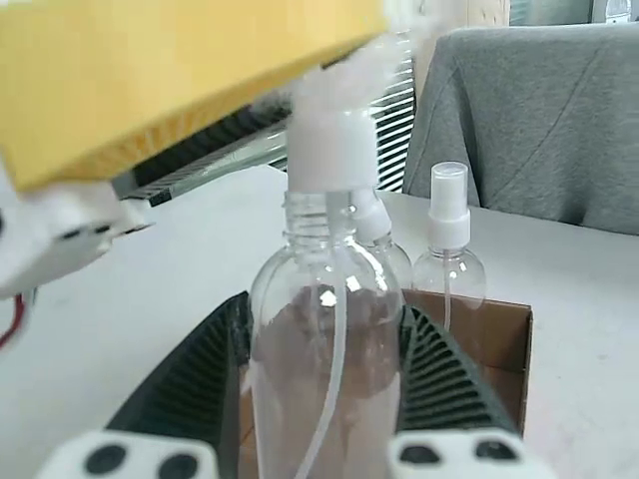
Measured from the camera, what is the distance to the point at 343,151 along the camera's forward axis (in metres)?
0.10

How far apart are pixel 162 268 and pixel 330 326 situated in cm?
45.4

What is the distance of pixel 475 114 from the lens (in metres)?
0.47

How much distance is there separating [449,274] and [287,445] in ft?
0.55

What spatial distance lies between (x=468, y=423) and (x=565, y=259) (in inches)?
15.21

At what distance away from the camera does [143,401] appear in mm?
86

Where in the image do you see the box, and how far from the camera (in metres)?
[489, 319], 0.292 metres

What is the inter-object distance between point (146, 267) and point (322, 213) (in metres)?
0.48

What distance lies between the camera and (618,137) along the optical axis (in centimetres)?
37.4

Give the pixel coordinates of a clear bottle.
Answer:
[324, 349]

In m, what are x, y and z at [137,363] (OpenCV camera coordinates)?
(-0.150, 0.110, 0.387)

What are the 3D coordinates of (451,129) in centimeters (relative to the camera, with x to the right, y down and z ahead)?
(15.1, -11.5, 49.6)

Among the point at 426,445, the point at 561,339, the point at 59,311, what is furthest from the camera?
the point at 59,311

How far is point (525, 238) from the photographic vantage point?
1.497ft

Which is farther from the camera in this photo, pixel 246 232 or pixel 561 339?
pixel 246 232

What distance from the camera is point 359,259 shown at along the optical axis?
0.12 m

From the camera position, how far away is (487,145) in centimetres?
47.5

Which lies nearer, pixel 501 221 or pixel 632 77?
pixel 632 77

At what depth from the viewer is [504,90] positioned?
1.417 feet
